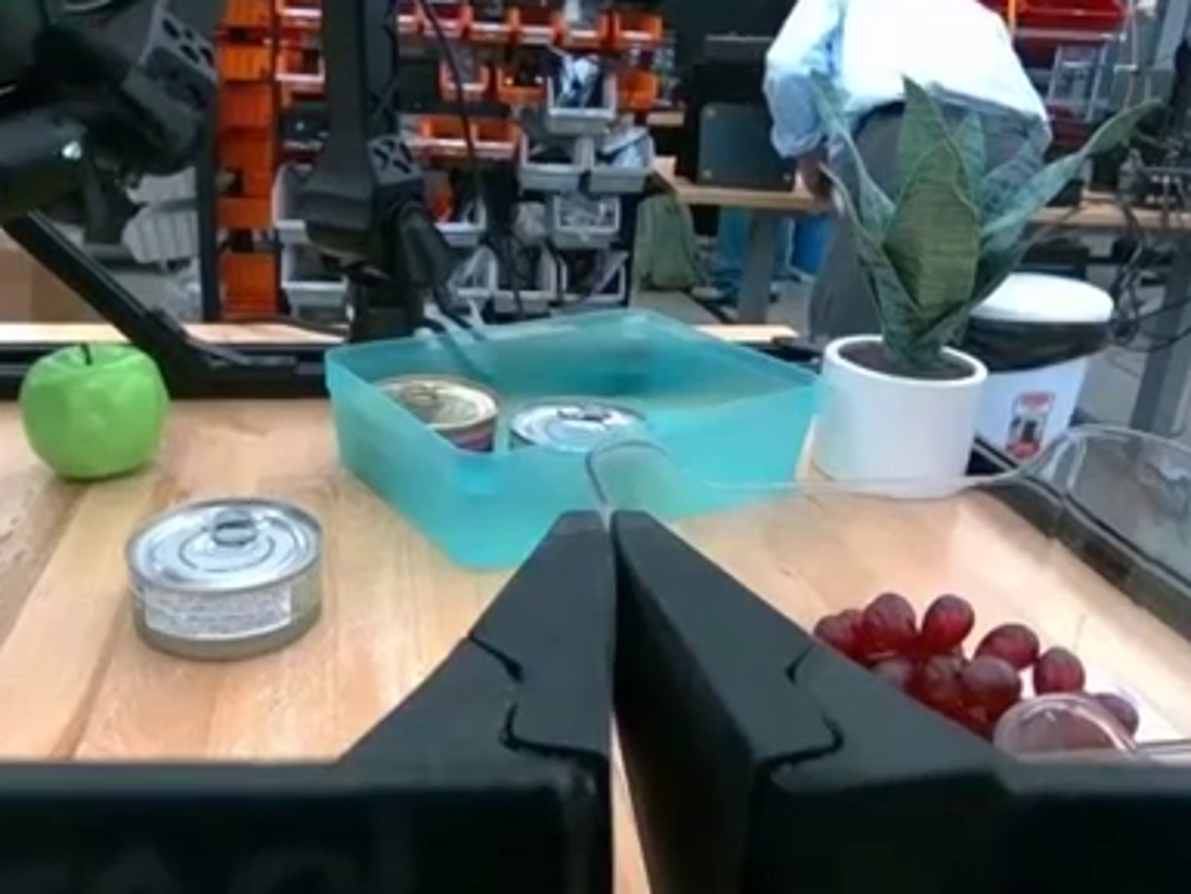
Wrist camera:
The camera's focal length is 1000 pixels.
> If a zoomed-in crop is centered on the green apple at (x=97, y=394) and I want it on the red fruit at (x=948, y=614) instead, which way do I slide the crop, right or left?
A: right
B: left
A
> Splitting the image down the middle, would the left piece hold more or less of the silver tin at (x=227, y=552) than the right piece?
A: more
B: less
A
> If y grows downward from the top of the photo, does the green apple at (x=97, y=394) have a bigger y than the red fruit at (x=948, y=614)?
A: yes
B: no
B
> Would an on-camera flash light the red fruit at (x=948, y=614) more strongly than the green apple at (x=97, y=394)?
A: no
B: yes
B
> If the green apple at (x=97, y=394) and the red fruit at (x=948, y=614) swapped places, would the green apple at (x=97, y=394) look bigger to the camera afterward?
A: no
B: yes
B
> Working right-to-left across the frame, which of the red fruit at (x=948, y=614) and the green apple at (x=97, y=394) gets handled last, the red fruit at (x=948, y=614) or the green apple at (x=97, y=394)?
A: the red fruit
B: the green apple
B
